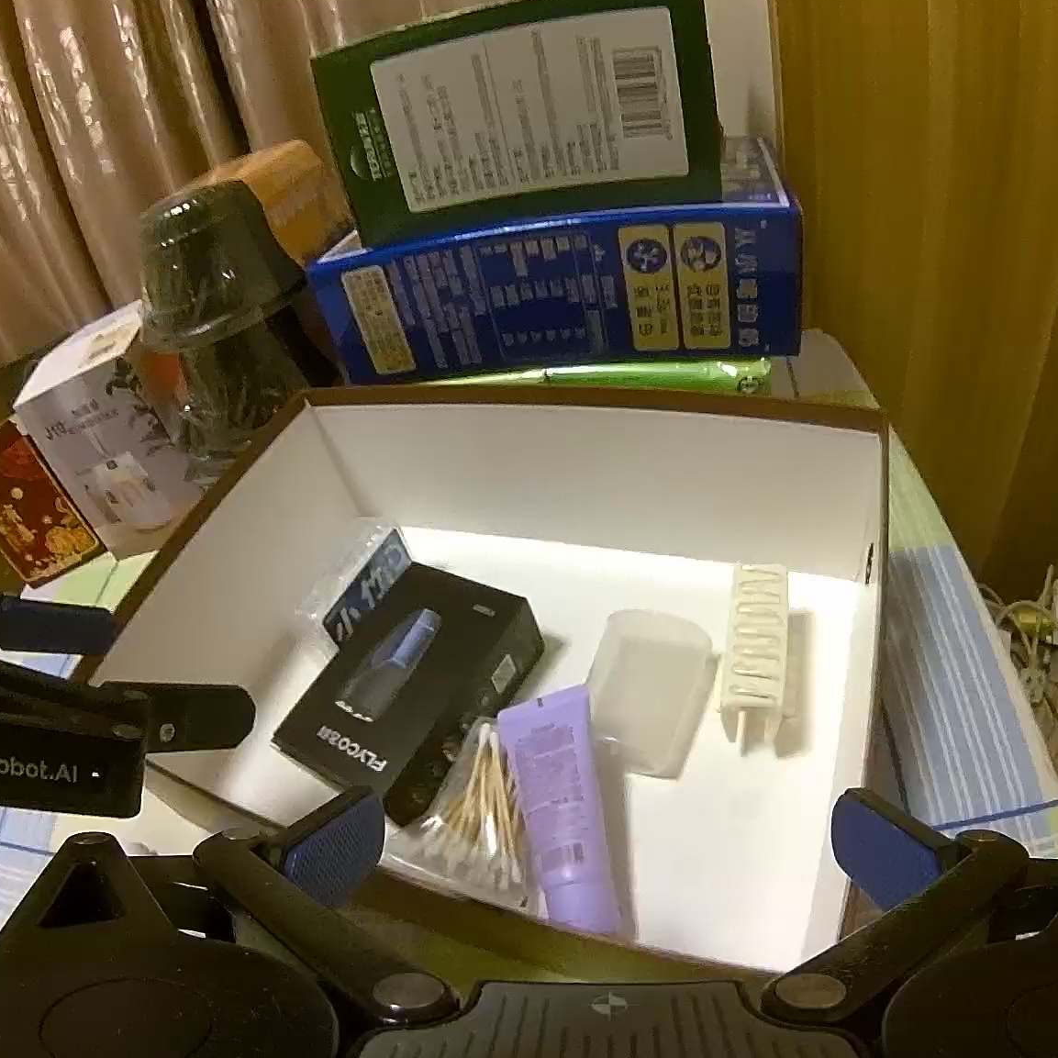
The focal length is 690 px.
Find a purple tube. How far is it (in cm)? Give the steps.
Location: (546, 737)
Opposite edges: (524, 820), (601, 809)
Size in the image = sqrt((601 - 524)^2 + (820 - 809)^2) = 78 px
Actual size: about 3.3 cm
Depth = focal length * actual size / size in the image = 690 * 3.3 / 78 = 29.2 cm
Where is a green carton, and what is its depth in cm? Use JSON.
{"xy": [556, 103], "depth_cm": 26.0}
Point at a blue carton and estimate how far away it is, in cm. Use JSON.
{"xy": [658, 281], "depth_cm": 32.9}
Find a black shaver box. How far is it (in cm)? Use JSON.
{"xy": [444, 650], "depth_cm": 32.6}
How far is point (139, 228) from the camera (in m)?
0.30
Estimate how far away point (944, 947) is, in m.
0.06
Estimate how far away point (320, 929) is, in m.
0.07
